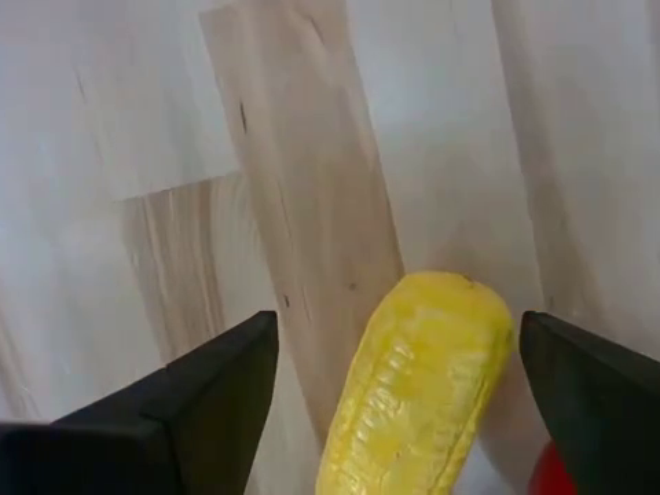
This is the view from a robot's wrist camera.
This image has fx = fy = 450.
The spot at 653,277 has a depth from the camera of 0.141 meters.
From the viewpoint of this photo, the spot at 248,94 is 0.139 meters away.
The spot at 109,47 is at a depth of 0.140 meters.
The spot at 653,277 lies at a distance from the spot at 109,47 of about 0.189 meters.
